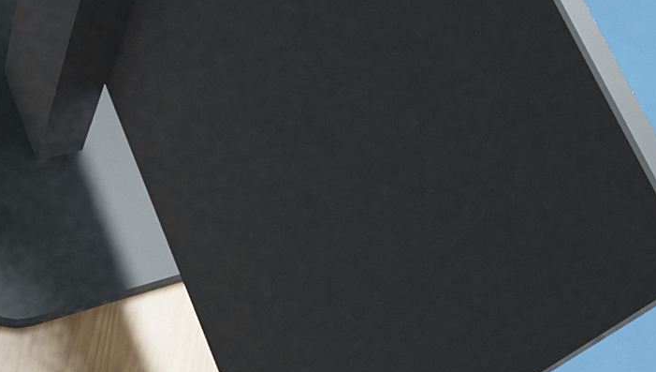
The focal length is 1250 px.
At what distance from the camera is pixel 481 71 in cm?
32.2

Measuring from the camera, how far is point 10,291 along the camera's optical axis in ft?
2.003

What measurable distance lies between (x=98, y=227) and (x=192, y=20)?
0.622ft

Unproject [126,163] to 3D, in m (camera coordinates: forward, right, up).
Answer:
(0.661, -0.107, 0.012)

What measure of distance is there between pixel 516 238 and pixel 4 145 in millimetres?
385

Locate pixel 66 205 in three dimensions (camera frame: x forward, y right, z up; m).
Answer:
(0.639, -0.135, -0.010)

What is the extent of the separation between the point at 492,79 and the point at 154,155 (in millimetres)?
271

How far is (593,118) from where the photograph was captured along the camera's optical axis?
28.8 cm

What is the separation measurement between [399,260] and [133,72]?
219 mm

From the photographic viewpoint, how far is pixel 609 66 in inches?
11.23

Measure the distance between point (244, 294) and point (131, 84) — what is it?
0.122m

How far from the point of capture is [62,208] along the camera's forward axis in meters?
0.638

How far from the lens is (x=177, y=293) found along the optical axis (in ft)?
2.130

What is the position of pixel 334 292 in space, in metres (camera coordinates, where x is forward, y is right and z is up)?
(0.431, 0.002, -0.037)

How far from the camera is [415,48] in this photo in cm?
34.7

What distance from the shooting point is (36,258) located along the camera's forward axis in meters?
0.622

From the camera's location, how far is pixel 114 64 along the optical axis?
580mm

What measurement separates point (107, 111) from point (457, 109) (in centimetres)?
36.8
